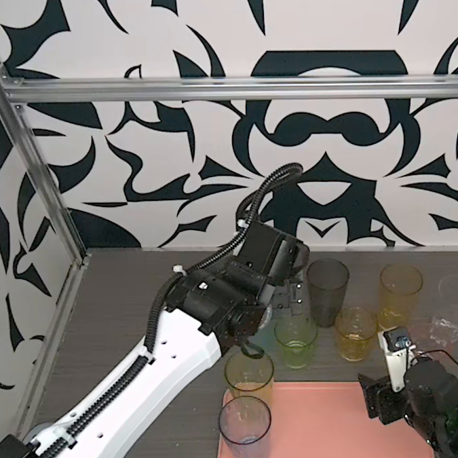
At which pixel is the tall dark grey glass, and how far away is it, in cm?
(330, 277), 101.5 cm
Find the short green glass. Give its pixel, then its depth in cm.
(296, 340), 106.1 cm
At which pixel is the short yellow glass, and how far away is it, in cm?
(354, 326), 104.6 cm
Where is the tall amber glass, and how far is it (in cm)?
(399, 282), 100.2 cm
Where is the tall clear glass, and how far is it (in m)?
(457, 294), 0.981 m
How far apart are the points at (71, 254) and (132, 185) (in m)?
0.266
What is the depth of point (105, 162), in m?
1.101
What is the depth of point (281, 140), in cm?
107.3
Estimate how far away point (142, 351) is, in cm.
47.1
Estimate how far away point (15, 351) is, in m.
1.031
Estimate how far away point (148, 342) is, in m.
0.485
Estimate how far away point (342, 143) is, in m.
1.082
